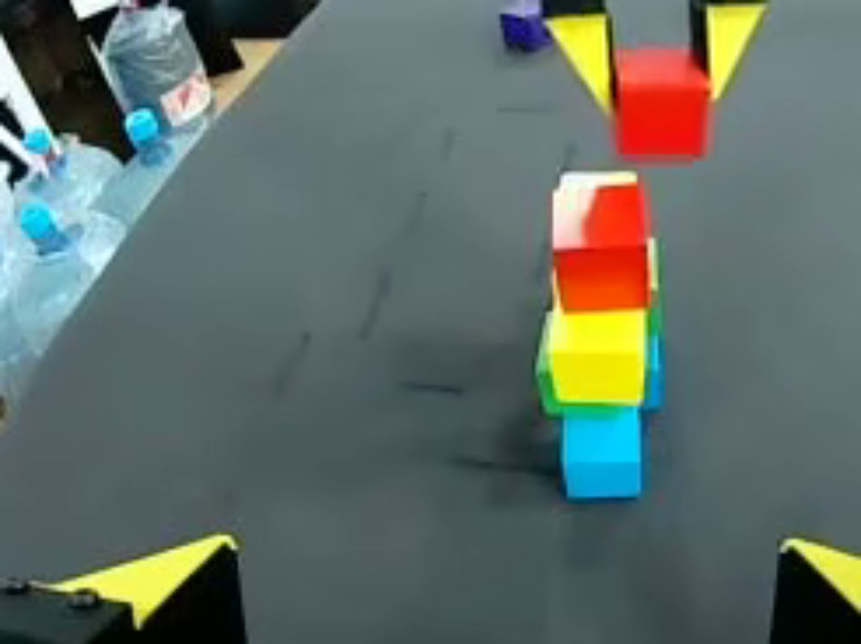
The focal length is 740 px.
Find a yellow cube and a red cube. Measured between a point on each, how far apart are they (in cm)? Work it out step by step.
Yellow cube: at (596, 351), depth ≈ 24.0 cm
Red cube: at (659, 82), depth ≈ 23.5 cm
Gap across the image ≈ 9.2 cm
Depth gap = 24.0 - 23.5 = 0.5 cm
Distance = √(gap across the image² + depth gap²) = √(9.2² + 0.5²) = 9.2 cm
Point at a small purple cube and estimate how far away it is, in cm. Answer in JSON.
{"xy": [519, 22], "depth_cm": 54.3}
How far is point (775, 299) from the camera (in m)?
0.352
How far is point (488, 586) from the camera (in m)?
0.273
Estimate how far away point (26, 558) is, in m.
0.299
